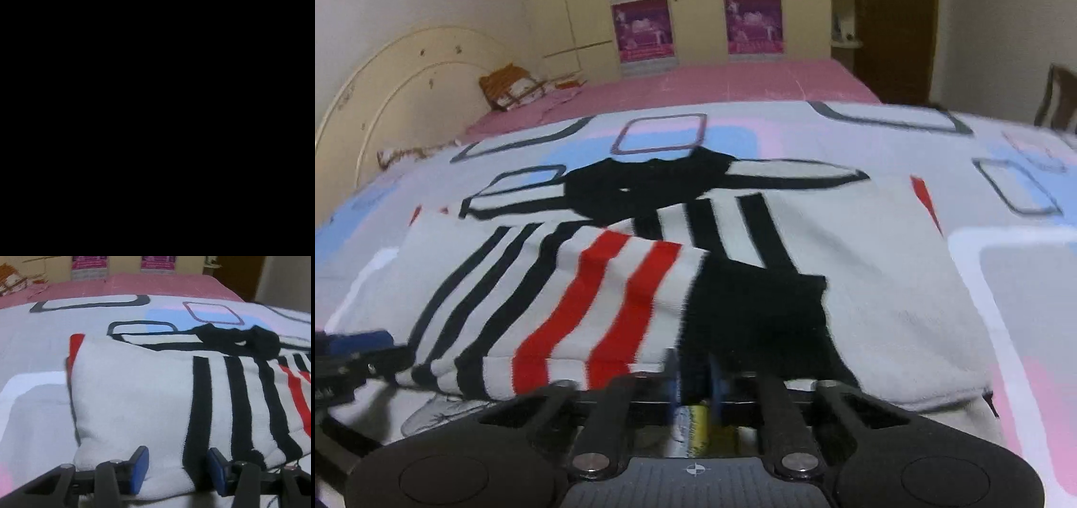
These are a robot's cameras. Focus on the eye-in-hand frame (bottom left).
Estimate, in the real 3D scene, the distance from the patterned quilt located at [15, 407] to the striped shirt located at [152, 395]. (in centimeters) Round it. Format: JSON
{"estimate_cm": 13}

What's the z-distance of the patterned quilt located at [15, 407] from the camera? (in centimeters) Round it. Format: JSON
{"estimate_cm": 19}

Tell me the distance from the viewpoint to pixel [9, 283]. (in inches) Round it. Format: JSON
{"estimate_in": 55}

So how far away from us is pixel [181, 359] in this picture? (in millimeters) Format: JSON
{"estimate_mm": 255}

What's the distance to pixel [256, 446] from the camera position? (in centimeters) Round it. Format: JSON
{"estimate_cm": 17}

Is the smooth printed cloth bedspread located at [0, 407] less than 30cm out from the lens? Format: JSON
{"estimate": true}

